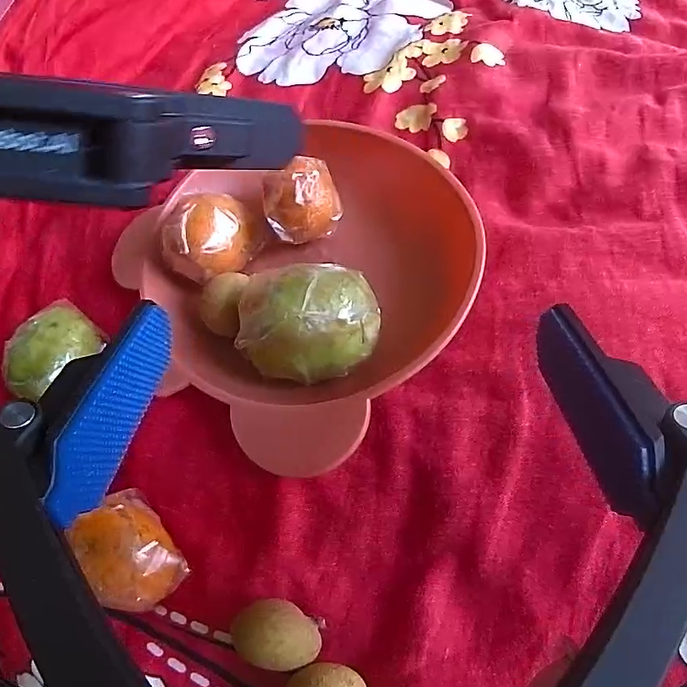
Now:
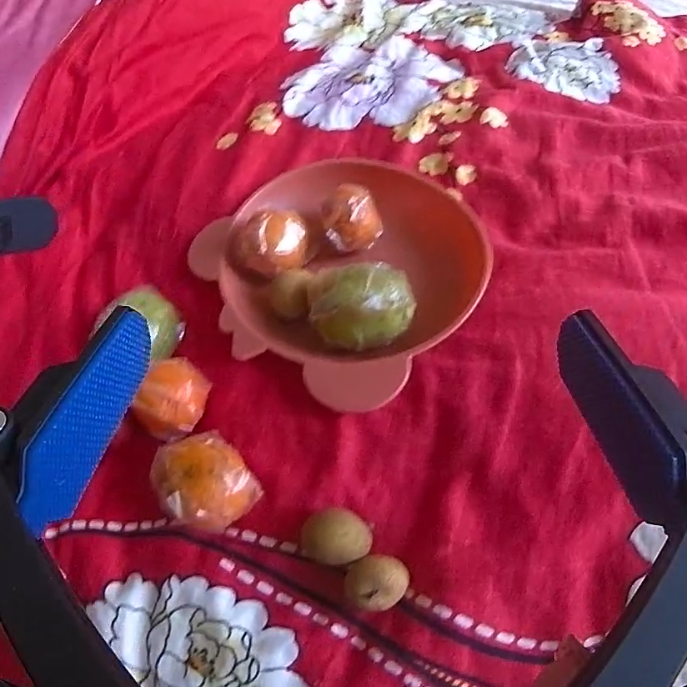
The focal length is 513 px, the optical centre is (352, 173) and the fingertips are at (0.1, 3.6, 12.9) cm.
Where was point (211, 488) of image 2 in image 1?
[118, 569]
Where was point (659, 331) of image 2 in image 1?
out of view
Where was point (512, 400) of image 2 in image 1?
[516, 458]
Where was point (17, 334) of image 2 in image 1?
out of view
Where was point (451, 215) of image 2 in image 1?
[433, 186]
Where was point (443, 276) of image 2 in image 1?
[423, 273]
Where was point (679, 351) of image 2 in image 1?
out of view
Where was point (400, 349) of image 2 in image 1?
[360, 385]
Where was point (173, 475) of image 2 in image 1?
[76, 549]
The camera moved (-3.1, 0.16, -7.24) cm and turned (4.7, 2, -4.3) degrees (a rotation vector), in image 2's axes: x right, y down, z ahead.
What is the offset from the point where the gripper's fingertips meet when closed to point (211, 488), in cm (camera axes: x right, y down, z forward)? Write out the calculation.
Match in image 1: (118, 569)
Lens distortion: too large to triangulate
Depth ≈ 17.2 cm
Right of the camera ≈ -5.7 cm
Down from the camera ≈ 12.7 cm
Offset = (right, down, depth) − fingertips = (-5.7, 12.7, 17.2) − (0.1, 3.6, 12.9) = (-5.8, 9.1, 4.3) cm
Would closing now pinch that exact spot? no
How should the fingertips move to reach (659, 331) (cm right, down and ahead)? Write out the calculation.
Match in image 1: out of view, so can't triangulate
Depth ≈ 20.5 cm
Right of the camera ≈ 14.7 cm
Down from the camera ≈ 7.6 cm
Offset = (right, down, depth) − fingertips = (14.7, 7.6, 20.5) − (0.1, 3.6, 12.9) = (14.6, 4.0, 7.6) cm
Would closing now pinch that exact spot? no
